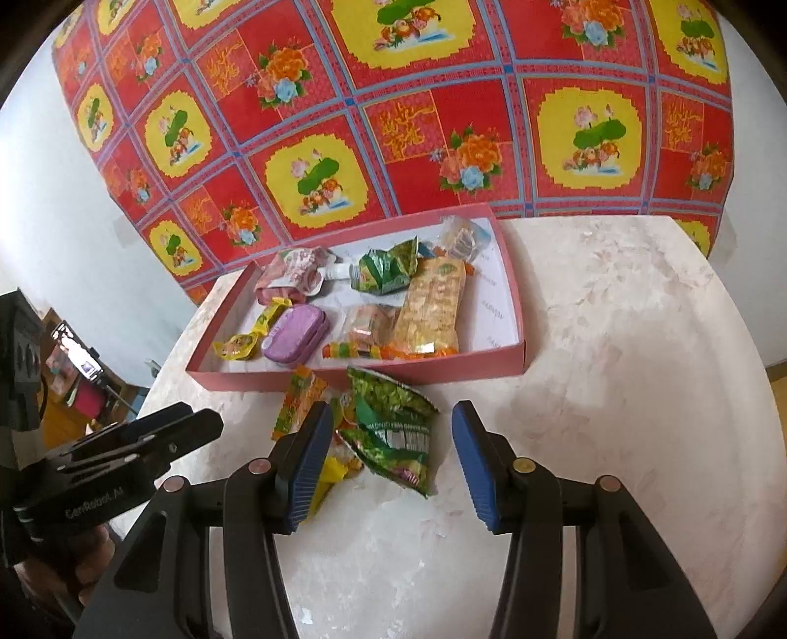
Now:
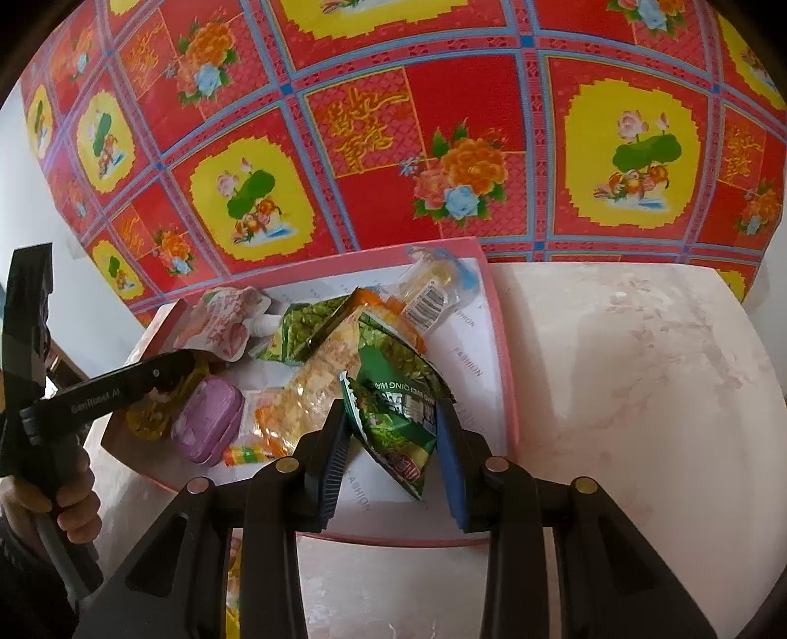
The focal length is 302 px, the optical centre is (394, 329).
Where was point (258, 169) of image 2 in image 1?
[326, 157]
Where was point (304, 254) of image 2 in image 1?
[358, 220]
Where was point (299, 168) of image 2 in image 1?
[358, 157]
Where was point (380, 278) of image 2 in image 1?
[420, 234]
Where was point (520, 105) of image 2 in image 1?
[506, 111]
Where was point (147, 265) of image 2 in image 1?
[211, 239]
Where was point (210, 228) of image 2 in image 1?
[279, 203]
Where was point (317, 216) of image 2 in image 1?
[370, 191]
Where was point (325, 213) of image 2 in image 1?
[377, 188]
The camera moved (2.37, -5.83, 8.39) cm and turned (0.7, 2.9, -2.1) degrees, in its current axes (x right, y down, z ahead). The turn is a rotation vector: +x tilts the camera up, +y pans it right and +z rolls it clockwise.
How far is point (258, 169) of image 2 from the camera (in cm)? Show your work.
Same point in image 1: (326, 157)
Lens distortion: too large to triangulate
Depth by eye: about 18.5 cm
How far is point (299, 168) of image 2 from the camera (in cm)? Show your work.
Same point in image 1: (358, 157)
Lens distortion: too large to triangulate
Depth by eye: about 18.4 cm
